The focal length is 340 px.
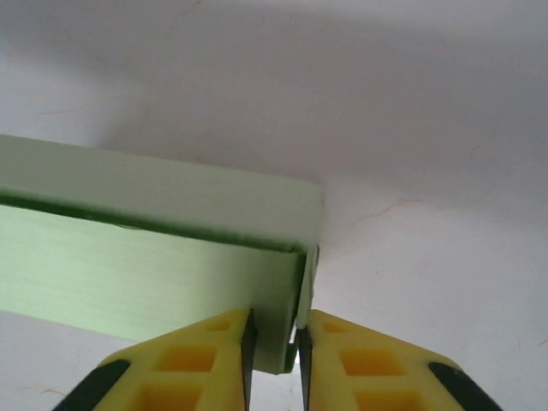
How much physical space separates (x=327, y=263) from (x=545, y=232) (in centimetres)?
11.2

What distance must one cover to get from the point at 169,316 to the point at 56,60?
0.674 feet

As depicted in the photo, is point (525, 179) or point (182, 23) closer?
point (525, 179)

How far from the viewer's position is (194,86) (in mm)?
201

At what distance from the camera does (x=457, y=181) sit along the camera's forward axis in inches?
6.98

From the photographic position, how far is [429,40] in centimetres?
17.6

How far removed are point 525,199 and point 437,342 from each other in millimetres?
89

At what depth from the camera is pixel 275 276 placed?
8.7 centimetres

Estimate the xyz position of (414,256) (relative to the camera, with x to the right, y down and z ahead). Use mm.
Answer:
(78, 28, 183)

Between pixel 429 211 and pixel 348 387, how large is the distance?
146 mm

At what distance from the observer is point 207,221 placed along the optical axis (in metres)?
0.094

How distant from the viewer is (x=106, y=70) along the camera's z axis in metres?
0.211

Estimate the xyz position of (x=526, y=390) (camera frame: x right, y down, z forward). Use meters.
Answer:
(0.134, 0.098, 0.177)

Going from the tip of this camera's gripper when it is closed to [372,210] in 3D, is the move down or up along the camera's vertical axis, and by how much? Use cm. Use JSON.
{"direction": "up", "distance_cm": 3.1}

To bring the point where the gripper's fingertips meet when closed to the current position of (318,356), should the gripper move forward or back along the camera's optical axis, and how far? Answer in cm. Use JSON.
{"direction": "back", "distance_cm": 2.8}

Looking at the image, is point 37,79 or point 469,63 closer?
point 469,63

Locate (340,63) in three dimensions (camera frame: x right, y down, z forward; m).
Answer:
(0.038, -0.078, 0.185)

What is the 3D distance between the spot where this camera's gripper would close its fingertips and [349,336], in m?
0.026

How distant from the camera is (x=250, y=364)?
8.3cm

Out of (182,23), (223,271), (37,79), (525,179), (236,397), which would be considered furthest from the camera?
(37,79)

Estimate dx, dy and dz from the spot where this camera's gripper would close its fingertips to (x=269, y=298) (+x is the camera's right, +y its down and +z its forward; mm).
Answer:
(-2, -9, -5)

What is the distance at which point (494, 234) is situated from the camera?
17.5cm

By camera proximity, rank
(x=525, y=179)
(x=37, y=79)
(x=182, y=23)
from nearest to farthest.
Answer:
(x=525, y=179)
(x=182, y=23)
(x=37, y=79)

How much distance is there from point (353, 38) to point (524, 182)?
118 millimetres

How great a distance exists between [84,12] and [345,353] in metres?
0.248

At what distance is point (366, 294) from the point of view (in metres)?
0.189
